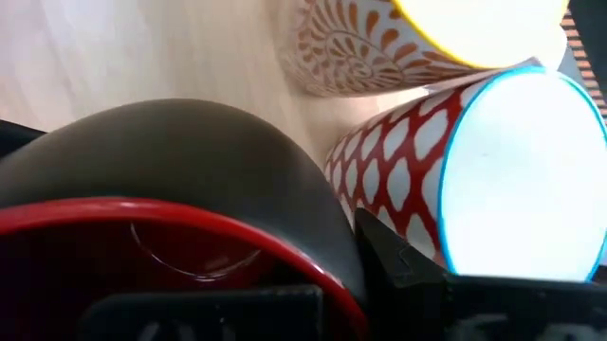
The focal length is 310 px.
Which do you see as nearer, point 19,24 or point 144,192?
point 144,192

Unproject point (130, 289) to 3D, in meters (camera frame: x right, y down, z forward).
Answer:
(-0.069, 0.045, 0.119)

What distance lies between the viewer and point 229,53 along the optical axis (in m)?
0.164

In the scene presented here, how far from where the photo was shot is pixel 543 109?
0.325ft

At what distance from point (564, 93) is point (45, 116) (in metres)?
0.206

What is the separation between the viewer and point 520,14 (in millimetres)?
91

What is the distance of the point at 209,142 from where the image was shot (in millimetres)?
70

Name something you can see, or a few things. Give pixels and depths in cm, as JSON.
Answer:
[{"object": "dark mug", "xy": [171, 180], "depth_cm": 5.6}, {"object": "red-patterned mug", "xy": [475, 180], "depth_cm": 8.9}]

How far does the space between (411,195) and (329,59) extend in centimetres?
6.3

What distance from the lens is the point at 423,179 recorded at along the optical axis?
3.59 inches

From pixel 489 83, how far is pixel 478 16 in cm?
1.9

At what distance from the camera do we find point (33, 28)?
135 mm

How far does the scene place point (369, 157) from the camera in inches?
4.82

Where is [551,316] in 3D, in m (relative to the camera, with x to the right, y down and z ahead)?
(0.029, 0.017, 0.037)

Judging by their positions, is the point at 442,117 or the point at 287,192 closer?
the point at 287,192

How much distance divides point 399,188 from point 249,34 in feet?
0.399

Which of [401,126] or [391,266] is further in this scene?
[401,126]

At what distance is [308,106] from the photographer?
0.595 feet
